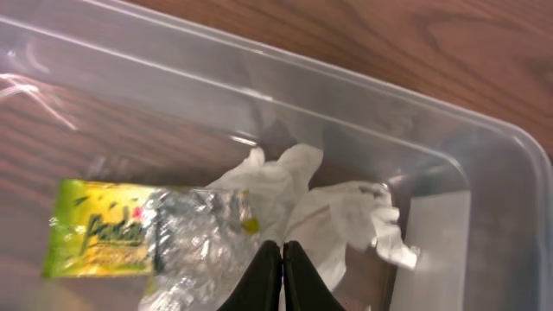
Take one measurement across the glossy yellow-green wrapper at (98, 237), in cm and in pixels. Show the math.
Actual size ≈ 4.9 cm
Edges: (97, 275), (100, 182)
Apparent size = √((100 - 97)² + (275 - 182)²) = 93 px
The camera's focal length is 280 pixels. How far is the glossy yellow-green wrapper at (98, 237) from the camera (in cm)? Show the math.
Depth = focal length × actual size / apparent size = 280 × 4.9 / 93 = 14.8 cm
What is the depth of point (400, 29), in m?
0.240
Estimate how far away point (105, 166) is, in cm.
18.5
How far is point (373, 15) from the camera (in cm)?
24.1
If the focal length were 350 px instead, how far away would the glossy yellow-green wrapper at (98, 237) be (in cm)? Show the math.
Depth = focal length × actual size / apparent size = 350 × 4.9 / 93 = 18.4 cm
